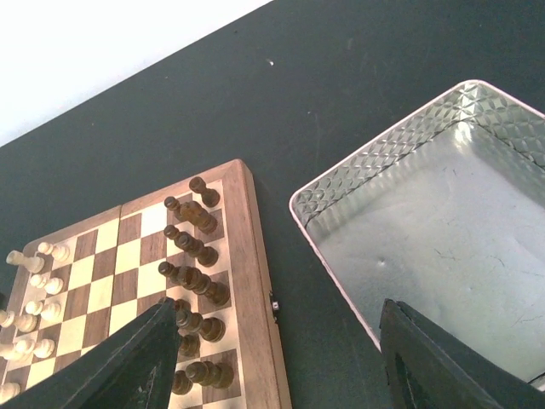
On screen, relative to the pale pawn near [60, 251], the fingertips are lower.
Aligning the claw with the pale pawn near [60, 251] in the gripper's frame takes 22.6 cm to the left and 12.4 cm down.
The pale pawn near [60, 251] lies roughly 33.6 cm from the fingertips.
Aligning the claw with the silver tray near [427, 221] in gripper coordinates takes 11.5 cm to the right and 5.0 cm down.
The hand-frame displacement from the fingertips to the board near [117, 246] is 15.7 cm to the left, 10.9 cm down and 20.4 cm forward.
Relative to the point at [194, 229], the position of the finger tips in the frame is lower.
